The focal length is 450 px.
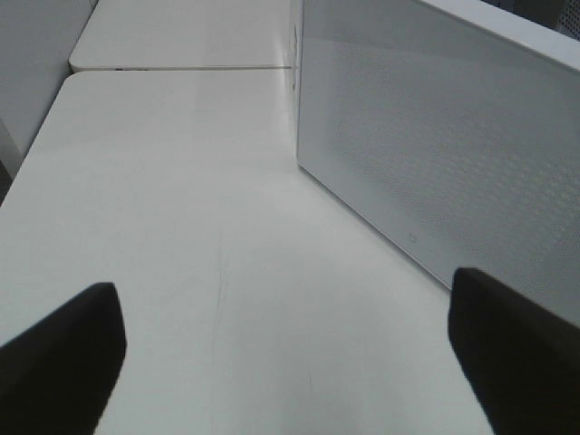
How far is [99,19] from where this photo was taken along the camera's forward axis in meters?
0.798

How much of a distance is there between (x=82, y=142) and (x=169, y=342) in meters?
0.313

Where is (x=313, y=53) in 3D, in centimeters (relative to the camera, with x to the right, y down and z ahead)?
(2.3, -13.7, 42.5)

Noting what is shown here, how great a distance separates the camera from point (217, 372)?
0.379 meters

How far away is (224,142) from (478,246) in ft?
1.099

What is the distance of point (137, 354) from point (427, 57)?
33.7 cm

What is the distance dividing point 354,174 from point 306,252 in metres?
0.095

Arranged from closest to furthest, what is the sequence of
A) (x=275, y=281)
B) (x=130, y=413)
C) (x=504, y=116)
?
1. (x=504, y=116)
2. (x=130, y=413)
3. (x=275, y=281)

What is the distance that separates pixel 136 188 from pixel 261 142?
164mm

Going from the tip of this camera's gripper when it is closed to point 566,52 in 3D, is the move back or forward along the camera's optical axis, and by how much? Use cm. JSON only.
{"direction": "forward", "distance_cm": 13.9}

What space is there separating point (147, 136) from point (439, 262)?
39.3cm

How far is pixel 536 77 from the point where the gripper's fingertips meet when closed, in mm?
236

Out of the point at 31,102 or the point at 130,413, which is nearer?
the point at 130,413

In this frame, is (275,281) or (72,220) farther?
(72,220)

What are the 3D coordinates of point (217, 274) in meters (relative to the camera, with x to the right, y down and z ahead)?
(-0.071, 0.076, 0.444)

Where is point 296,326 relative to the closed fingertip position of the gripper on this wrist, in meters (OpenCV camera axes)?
(0.008, 0.085, 0.286)

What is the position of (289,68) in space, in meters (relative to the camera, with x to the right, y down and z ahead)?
(0.002, -0.201, 0.695)

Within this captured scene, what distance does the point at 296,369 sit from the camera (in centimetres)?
38.1

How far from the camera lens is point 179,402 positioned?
1.190ft

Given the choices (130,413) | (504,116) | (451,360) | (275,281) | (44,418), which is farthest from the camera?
(275,281)

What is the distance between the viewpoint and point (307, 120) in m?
0.484

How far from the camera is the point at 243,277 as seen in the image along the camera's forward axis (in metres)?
0.442

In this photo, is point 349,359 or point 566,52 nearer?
point 566,52

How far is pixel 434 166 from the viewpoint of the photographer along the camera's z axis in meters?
0.369

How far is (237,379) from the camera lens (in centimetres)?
37.5

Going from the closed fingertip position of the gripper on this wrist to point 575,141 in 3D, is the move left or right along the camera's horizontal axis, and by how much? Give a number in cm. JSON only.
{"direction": "right", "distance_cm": 17.2}

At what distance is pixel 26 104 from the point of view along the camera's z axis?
57.3 cm
